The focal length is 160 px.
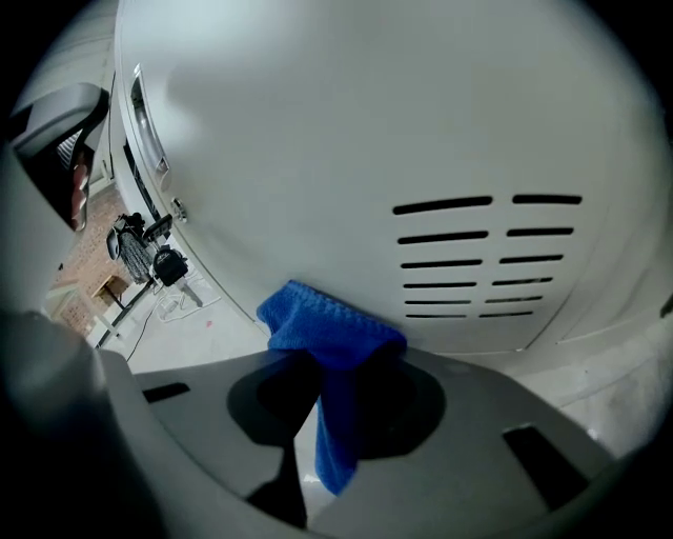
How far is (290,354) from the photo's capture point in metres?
0.077

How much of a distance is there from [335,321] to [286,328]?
30 mm

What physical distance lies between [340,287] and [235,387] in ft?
0.204

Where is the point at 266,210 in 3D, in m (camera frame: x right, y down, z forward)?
(-0.030, -0.023, 0.062)

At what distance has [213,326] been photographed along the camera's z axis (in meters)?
0.308

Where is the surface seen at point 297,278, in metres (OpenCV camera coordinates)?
(-0.027, 0.008, 0.101)

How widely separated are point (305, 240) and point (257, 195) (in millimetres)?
28

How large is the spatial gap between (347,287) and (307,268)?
0.021 m

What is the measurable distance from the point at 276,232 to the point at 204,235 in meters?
0.074

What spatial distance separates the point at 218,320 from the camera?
0.324m

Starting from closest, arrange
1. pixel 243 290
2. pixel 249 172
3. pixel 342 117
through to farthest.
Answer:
pixel 342 117 < pixel 249 172 < pixel 243 290

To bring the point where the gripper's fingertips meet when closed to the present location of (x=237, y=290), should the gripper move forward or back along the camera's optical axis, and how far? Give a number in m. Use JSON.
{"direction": "forward", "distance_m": 0.024}

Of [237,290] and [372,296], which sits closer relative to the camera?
[372,296]

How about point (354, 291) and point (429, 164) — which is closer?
point (429, 164)

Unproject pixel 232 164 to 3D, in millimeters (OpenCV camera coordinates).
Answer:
(-44, -42, 52)

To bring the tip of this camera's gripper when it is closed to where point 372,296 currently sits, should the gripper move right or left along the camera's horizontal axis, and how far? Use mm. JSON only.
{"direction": "right", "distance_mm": 23}

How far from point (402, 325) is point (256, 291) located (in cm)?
10.5

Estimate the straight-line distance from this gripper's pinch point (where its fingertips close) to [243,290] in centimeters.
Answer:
8.3

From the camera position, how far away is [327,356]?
8.0 cm

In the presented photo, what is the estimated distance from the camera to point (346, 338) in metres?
0.082

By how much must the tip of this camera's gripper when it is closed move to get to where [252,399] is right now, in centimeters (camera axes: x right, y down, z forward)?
(-2.4, -0.5, -6.3)

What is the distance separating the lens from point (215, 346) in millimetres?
255

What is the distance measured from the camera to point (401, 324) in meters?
0.077

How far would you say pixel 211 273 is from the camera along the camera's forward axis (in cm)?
13.4

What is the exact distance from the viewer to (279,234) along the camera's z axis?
2.69 inches

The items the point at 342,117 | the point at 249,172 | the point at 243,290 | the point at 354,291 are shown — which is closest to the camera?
the point at 342,117

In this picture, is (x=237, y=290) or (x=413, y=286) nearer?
(x=413, y=286)
